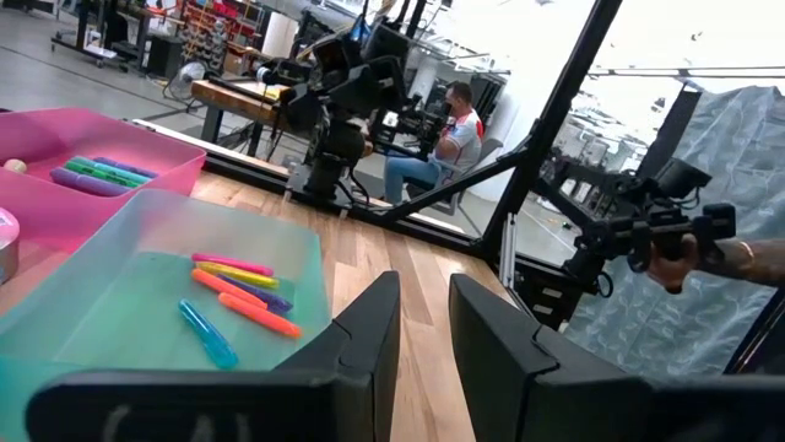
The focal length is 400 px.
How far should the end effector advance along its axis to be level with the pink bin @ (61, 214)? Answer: 240 millimetres
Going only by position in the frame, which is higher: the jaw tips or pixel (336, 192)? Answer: pixel (336, 192)
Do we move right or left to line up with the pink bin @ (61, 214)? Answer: left
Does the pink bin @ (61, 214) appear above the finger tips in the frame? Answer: yes
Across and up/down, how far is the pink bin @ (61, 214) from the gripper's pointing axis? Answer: 313 millimetres to the left, then 57 millimetres down
